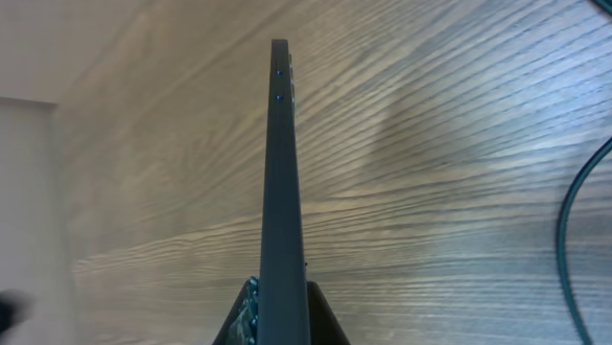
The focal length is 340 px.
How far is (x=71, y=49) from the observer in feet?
2.023

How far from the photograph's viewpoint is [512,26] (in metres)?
0.245

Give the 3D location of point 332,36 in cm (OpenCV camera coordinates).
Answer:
(2.6, -13.3, 33.2)

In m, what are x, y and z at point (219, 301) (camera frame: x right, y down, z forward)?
(-0.117, 0.175, 0.452)

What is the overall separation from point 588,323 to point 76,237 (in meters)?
0.897

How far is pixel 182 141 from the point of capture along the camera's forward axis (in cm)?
49.2

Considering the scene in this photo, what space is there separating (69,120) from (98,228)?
279mm

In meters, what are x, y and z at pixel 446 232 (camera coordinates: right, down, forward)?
(0.113, 0.048, 0.276)

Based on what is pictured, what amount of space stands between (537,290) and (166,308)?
1.656 ft

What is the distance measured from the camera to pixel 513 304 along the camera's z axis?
0.820ft

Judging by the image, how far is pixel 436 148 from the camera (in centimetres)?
27.8

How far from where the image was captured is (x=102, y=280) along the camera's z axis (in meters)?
0.681

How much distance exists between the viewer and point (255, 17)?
39.4 centimetres

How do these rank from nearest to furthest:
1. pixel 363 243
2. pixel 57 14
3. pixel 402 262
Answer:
1. pixel 402 262
2. pixel 363 243
3. pixel 57 14

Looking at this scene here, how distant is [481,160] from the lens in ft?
0.848

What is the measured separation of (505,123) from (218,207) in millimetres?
336

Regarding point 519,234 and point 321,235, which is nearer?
point 519,234

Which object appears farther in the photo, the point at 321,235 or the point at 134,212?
the point at 134,212

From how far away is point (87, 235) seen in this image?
722 mm

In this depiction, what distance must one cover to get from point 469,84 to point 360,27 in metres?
0.112

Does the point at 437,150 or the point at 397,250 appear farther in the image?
the point at 397,250

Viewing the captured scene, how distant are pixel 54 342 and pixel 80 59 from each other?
641 mm

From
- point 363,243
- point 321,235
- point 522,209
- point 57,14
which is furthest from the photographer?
point 57,14
